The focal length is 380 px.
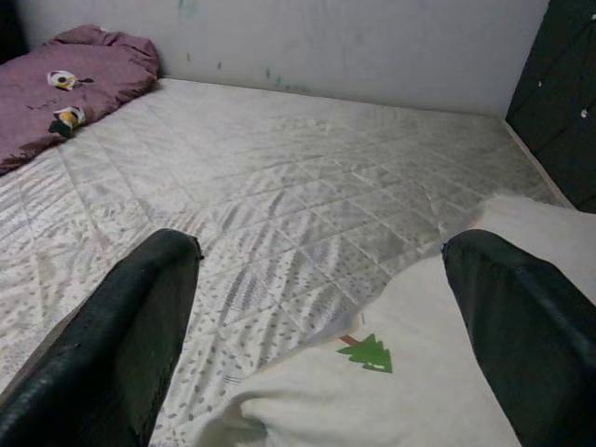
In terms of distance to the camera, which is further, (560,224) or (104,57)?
(104,57)

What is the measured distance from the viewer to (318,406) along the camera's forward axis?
0.312 meters

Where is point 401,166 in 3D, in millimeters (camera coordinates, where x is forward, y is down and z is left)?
(946, -135, -259)

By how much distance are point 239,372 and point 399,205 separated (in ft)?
1.613

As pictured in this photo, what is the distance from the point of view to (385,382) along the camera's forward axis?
1.031 feet

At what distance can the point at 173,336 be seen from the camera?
85mm

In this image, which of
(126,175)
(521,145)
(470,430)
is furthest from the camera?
(521,145)

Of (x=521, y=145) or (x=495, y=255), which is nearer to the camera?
(x=495, y=255)

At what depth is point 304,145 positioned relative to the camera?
101.2cm

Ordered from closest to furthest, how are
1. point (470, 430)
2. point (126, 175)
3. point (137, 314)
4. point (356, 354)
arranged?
point (137, 314) → point (470, 430) → point (356, 354) → point (126, 175)

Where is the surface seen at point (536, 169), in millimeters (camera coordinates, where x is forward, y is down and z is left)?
(965, -129, -608)

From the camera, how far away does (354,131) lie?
3.633 ft

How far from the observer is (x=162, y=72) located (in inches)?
56.89

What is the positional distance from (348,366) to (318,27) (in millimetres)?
1204

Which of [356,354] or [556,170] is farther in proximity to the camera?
[556,170]

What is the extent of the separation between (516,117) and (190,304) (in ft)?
4.342

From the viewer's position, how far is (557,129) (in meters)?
0.940

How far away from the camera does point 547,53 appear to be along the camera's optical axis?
1.040 m

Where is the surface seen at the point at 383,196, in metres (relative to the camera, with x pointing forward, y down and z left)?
(0.826, -0.051, -0.185)

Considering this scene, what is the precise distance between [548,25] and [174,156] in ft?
3.529

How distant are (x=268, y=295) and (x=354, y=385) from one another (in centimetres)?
27.2

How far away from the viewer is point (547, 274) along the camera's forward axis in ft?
0.240

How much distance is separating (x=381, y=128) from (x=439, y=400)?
949 mm
